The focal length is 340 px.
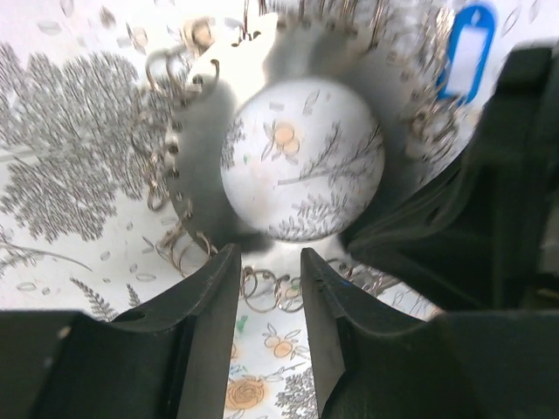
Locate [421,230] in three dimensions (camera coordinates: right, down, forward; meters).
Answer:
(0.053, 0.006, 0.122)

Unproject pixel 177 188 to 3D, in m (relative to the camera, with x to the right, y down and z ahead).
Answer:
(-0.048, -0.012, 0.172)

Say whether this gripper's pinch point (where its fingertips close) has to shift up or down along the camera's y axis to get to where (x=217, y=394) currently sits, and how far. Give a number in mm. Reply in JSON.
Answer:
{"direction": "down", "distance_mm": 30}

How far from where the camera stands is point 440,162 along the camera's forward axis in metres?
0.192

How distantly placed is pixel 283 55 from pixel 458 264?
11.9 cm

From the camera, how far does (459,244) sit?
4.87 inches

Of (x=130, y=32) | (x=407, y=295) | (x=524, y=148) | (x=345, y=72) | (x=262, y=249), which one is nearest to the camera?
(x=524, y=148)

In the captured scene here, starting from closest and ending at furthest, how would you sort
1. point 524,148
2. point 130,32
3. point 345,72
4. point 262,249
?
point 524,148 → point 130,32 → point 345,72 → point 262,249

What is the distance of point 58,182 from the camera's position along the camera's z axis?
6.38 inches

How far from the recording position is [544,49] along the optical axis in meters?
0.091

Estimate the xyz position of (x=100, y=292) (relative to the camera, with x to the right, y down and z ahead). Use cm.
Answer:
(-9.4, 4.4, 18.5)

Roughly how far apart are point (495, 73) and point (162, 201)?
0.187 metres

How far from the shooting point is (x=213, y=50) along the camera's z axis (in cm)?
15.4

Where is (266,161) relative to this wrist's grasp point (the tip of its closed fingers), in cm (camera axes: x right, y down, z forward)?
(-0.2, -4.4, 2.6)

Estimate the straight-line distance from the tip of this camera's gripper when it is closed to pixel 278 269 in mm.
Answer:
51

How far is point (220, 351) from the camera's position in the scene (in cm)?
9.4

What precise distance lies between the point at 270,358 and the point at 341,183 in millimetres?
121

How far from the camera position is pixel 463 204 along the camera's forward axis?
0.312ft

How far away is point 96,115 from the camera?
0.155m

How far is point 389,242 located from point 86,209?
146 mm

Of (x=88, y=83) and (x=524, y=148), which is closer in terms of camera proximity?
(x=524, y=148)

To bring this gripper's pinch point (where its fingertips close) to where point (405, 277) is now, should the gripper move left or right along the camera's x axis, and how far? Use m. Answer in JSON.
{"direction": "right", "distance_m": 0.066}

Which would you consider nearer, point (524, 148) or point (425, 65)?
point (524, 148)

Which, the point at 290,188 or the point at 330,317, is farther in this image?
the point at 290,188

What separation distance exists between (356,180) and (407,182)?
0.030m

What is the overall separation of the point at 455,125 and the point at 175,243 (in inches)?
6.49

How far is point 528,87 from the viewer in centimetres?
8.7
